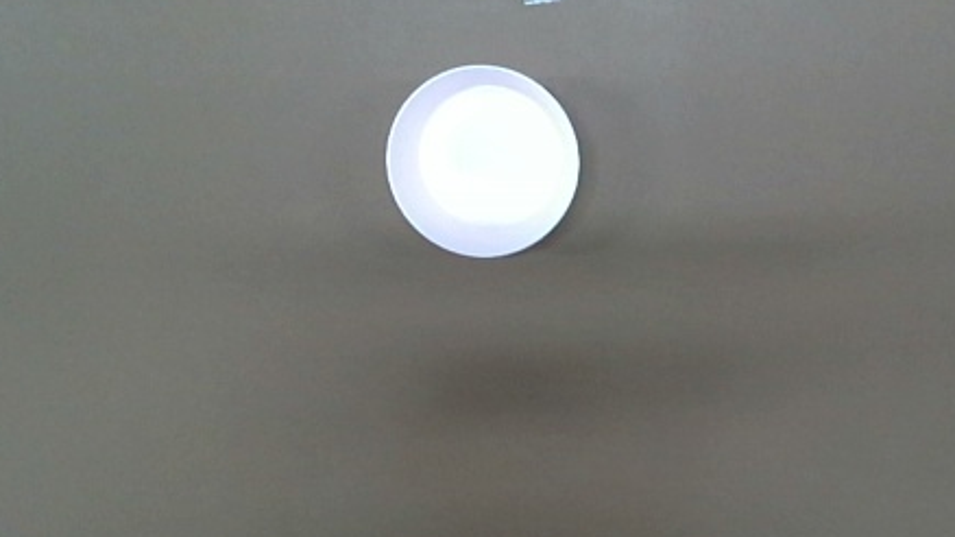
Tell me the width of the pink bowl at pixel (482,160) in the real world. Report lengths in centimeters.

About 12.4 centimeters

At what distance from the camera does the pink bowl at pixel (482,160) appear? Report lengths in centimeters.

About 56.7 centimeters

